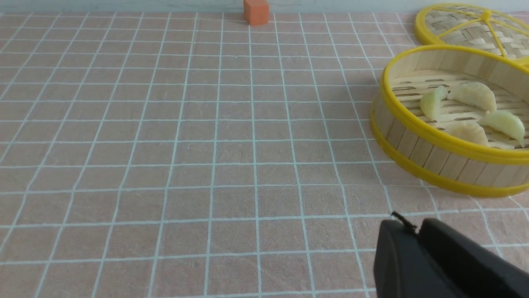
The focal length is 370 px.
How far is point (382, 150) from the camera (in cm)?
46.4
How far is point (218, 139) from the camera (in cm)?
46.7
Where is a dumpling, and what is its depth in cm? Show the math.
Location: (473, 93)
Endpoints: (471, 105), (478, 82)
Size in pixels = sqrt((478 - 471)^2 + (105 - 82)^2) = 24 px
Real size ≈ 3.1 cm
Distance from the camera = focal length * real size / size in pixels = 370 * 3.1 / 24 = 47.8 cm
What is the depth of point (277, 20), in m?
0.699
